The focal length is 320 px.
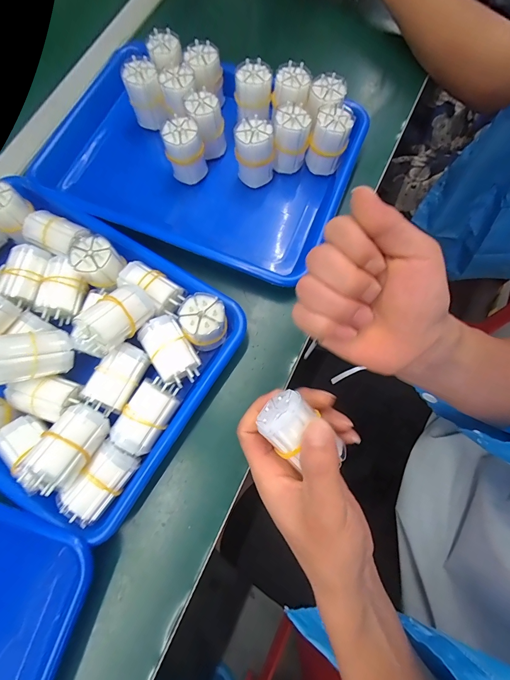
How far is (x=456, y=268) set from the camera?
0.69m

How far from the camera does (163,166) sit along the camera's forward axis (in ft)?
1.23

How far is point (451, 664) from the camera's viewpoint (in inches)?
8.40

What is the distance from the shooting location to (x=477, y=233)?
59.1 centimetres

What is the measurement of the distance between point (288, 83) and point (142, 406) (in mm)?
357

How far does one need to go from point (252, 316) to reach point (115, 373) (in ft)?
0.47

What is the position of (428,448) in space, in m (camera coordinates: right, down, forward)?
(0.213, 0.134, 0.391)

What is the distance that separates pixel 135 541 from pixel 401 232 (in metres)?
0.33

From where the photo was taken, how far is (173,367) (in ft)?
0.95

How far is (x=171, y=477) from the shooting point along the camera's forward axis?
29.5 centimetres

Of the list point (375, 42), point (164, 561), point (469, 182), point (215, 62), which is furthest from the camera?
point (469, 182)

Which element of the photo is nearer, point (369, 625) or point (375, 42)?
point (369, 625)

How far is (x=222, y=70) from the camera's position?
1.239 ft

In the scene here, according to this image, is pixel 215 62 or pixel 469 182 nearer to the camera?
pixel 215 62

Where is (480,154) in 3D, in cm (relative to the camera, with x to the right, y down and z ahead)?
(36.1, -29.8, 50.9)

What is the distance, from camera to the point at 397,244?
20.3 cm

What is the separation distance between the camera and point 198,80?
35.3 cm

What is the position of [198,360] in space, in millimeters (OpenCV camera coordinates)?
(-52, 19, 294)

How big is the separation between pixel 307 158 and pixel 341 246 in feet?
0.70

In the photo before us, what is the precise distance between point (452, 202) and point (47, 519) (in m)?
0.74

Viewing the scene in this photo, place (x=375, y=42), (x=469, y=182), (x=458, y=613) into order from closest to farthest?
(x=458, y=613)
(x=375, y=42)
(x=469, y=182)

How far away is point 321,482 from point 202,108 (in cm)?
36.4

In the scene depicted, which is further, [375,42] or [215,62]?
[375,42]
